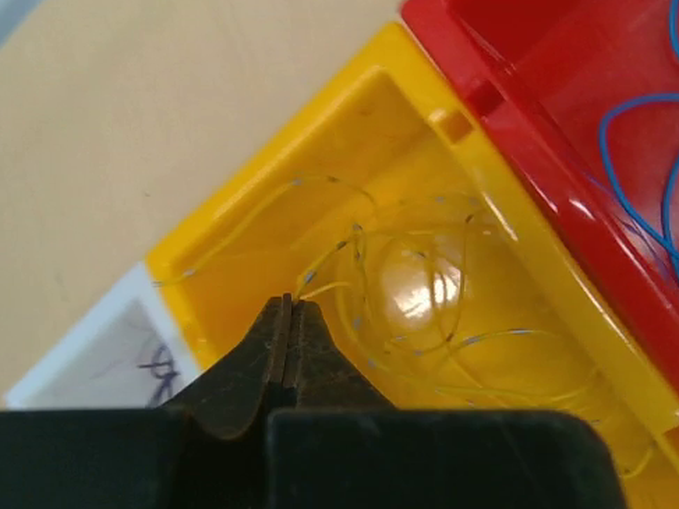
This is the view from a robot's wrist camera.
Measured from the camera, the closer of the spot at pixel (109,60) and the spot at pixel (325,280) is the spot at pixel (325,280).
The range from the camera to the spot at pixel (413,200) is 0.22 metres.
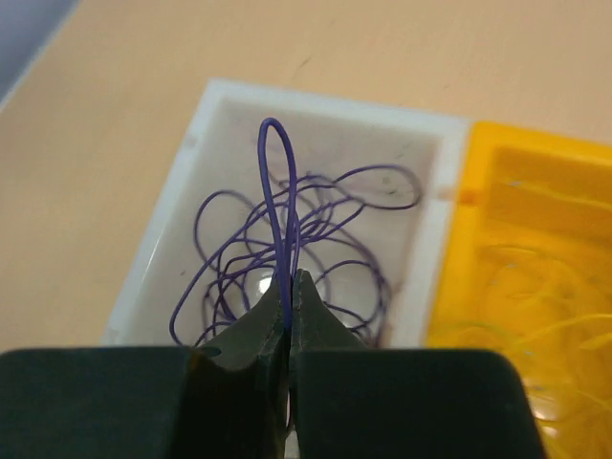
Measured from the camera, the closer of the spot at pixel (88,44) and the spot at pixel (302,71) is the spot at pixel (302,71).
The range from the camera to the spot at pixel (588,320) is 0.19 metres.
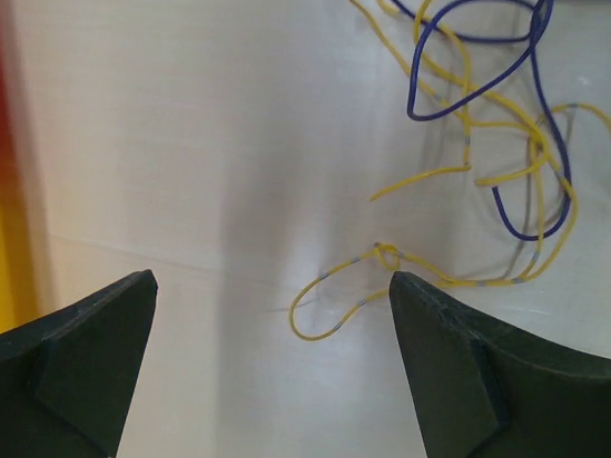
The range from the camera to the spot at pixel (212,181) is 0.19 metres.
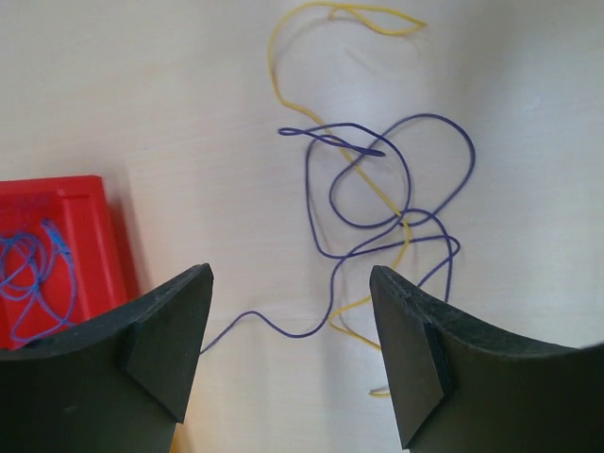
The range from the camera to the spot at pixel (259,58) is 0.26 metres.
